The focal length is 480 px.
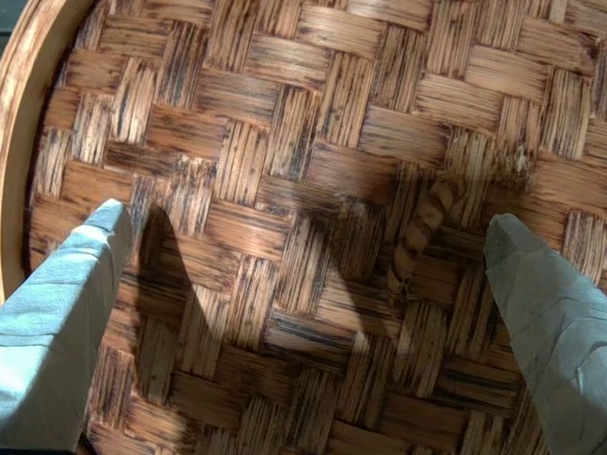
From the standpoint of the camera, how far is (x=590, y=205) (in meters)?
0.14

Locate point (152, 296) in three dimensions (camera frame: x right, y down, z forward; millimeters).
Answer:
(-45, 21, 140)

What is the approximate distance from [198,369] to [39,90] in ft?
0.32

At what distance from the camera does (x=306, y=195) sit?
0.14m

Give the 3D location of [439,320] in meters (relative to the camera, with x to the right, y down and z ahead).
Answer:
(0.038, 0.027, 0.138)

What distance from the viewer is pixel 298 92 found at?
0.14 m

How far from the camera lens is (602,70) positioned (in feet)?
0.47

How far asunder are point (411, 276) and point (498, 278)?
2.4cm

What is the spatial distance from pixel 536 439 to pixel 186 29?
0.514 ft

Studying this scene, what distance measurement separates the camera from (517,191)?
140mm

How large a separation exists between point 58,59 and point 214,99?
5.2cm

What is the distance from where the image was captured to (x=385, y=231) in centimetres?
13.8

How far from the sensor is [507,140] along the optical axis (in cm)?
14.0

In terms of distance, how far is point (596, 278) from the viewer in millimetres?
141

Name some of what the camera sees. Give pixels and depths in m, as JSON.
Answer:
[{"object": "loop handle", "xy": [424, 226], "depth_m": 0.138}]
